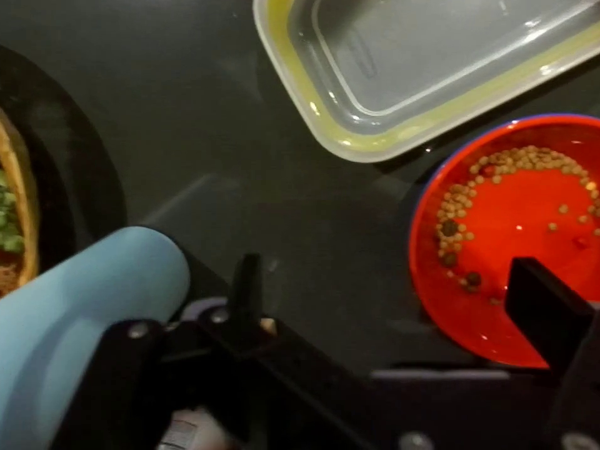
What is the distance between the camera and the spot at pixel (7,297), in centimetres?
22.6
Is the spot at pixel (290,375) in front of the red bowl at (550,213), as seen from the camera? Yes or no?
yes
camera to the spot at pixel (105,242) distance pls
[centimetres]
29.8
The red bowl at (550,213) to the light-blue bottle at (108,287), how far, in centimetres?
26.6
